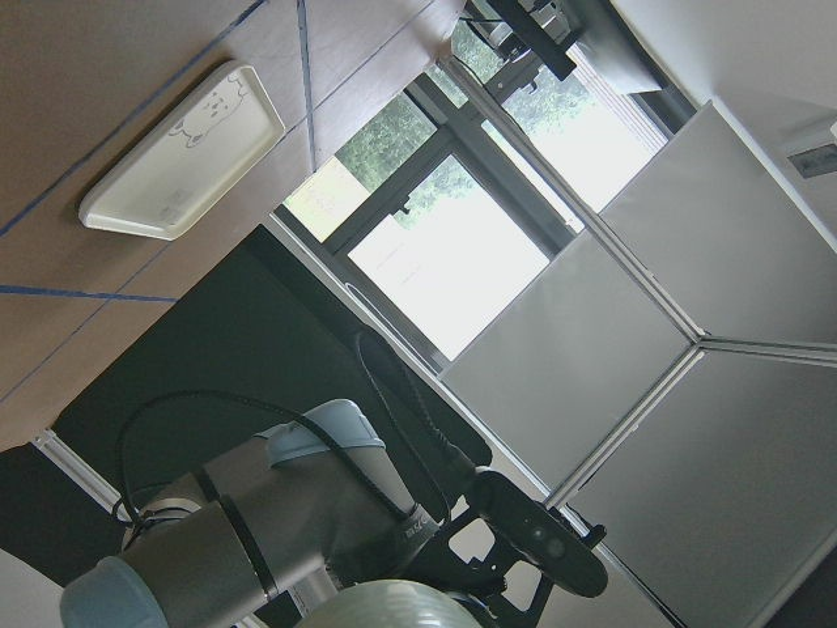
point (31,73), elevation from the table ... 0 centimetres
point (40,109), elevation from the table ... 0 centimetres
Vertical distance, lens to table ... 23 centimetres
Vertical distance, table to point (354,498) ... 34 centimetres
